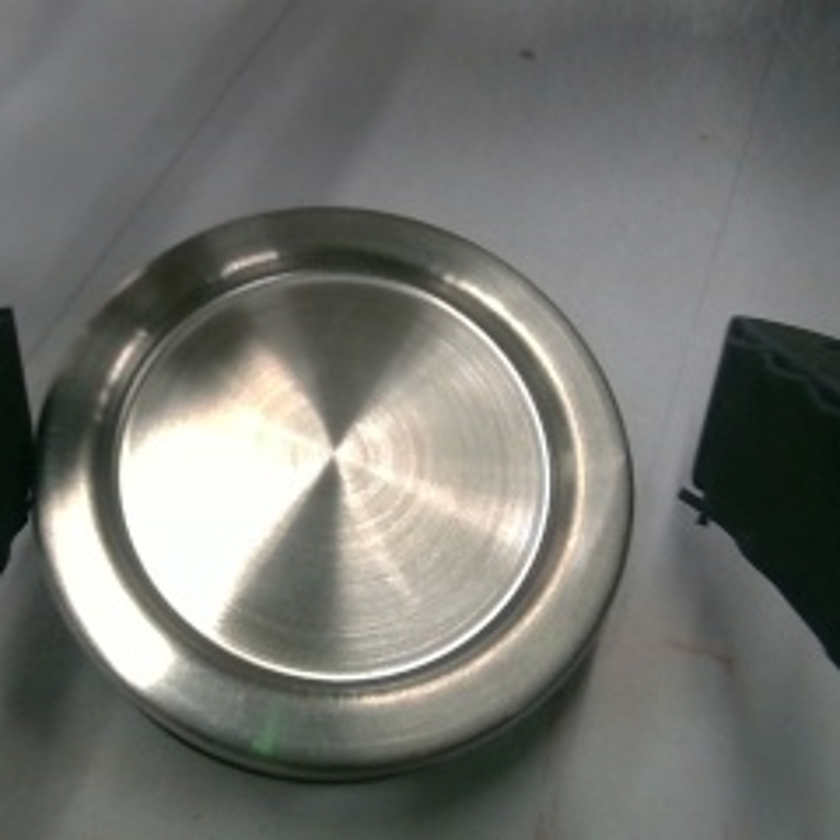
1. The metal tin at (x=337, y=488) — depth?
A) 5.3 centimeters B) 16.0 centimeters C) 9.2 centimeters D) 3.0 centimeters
C
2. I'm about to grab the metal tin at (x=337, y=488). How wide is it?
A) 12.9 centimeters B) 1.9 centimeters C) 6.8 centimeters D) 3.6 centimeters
C
